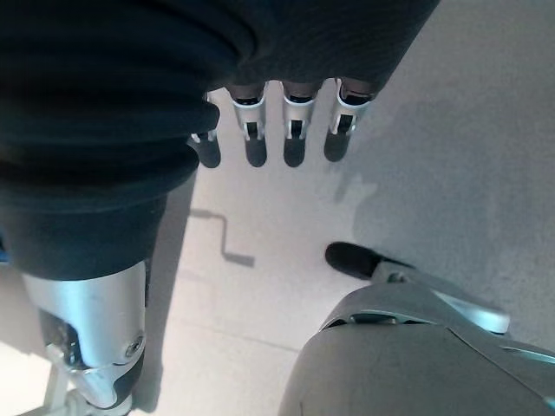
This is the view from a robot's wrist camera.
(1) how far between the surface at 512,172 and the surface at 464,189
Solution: ~81 mm
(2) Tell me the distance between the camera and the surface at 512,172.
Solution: ~485 mm
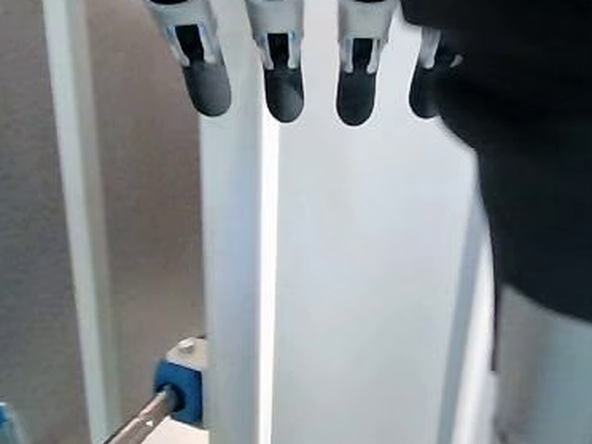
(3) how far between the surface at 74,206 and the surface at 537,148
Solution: ~566 mm
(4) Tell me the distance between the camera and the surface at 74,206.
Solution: ~551 mm
